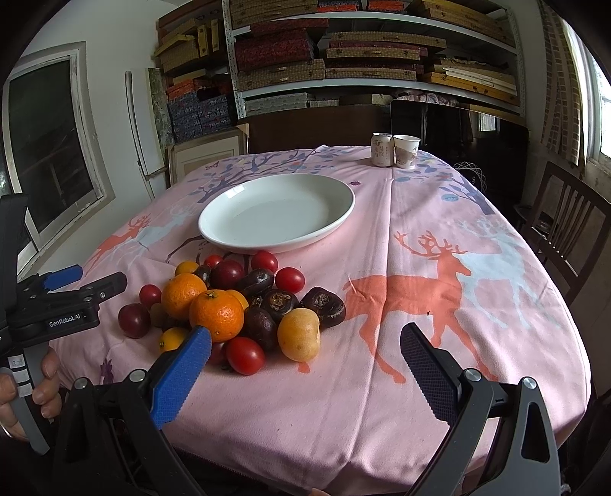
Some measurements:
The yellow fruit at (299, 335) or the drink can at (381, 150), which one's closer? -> the yellow fruit
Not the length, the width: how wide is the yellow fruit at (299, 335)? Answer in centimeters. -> 3.3 cm
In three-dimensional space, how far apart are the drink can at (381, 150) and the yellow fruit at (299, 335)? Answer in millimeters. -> 556 mm
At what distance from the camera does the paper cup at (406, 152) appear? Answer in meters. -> 0.526 m
